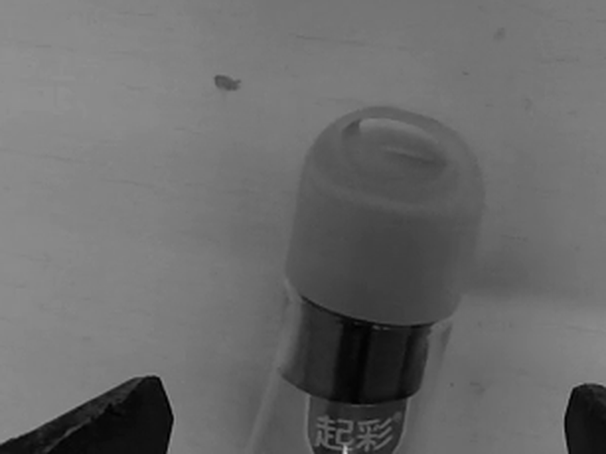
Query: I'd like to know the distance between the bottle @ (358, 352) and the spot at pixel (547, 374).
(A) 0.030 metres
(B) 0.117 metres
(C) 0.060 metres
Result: C
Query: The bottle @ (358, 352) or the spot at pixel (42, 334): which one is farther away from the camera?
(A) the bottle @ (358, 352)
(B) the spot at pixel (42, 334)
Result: B
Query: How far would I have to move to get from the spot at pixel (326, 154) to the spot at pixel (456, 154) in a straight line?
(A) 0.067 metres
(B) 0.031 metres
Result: B
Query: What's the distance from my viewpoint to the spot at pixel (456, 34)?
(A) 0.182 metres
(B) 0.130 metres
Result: A
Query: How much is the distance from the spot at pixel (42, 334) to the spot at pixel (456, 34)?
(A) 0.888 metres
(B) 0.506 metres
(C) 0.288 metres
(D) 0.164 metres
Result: D
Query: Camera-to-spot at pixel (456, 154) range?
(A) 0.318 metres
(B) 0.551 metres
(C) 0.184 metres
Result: C
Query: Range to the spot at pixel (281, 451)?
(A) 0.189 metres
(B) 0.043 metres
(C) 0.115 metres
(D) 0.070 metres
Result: A
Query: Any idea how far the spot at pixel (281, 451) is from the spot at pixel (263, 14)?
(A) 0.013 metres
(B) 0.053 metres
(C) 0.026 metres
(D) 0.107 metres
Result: D
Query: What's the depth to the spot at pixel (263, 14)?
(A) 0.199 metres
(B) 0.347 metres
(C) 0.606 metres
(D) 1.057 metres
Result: A
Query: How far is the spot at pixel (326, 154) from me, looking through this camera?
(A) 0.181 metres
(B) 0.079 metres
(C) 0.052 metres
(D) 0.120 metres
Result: A
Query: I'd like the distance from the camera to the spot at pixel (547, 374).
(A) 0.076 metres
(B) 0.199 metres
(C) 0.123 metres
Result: B
